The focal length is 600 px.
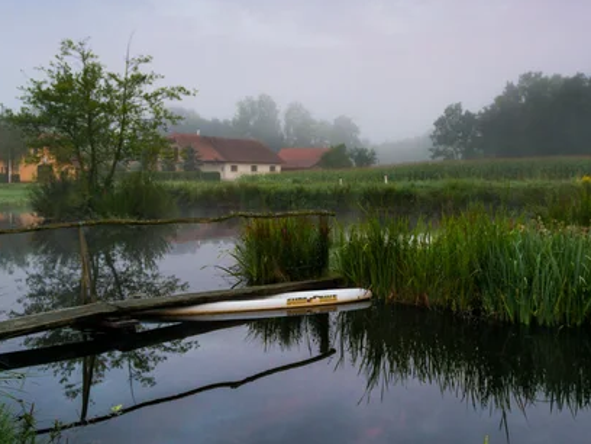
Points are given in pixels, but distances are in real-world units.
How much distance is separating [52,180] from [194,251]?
219 inches

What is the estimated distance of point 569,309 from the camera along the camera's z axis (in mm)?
5997

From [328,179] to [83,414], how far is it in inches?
1056

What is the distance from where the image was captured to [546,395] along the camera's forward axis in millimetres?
4536

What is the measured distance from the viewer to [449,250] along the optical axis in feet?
22.1

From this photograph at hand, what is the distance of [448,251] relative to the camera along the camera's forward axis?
22.0 feet

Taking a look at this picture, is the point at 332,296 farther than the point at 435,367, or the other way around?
the point at 332,296

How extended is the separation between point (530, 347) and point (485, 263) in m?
1.20

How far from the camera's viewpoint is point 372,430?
13.4 feet

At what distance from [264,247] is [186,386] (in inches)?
132

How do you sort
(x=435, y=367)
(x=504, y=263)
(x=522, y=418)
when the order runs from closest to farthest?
(x=522, y=418) < (x=435, y=367) < (x=504, y=263)

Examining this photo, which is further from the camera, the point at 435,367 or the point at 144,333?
the point at 144,333

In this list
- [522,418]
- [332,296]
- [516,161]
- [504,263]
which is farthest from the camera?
[516,161]

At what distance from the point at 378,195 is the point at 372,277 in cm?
944

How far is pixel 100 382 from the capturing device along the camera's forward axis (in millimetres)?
5082

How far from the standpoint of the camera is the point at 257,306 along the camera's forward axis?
7.09 meters

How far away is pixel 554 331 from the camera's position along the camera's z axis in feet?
19.4

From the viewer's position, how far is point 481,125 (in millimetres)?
55859

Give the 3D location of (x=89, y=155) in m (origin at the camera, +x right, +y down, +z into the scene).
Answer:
(-5.66, -1.82, 16.84)

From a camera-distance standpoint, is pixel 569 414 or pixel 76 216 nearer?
pixel 569 414

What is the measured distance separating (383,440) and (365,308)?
3362 millimetres

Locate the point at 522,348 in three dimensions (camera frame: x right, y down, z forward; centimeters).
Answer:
(210, 117, 549)

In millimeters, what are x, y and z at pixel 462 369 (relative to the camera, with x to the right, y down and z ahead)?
(1436, 1259, 5122)
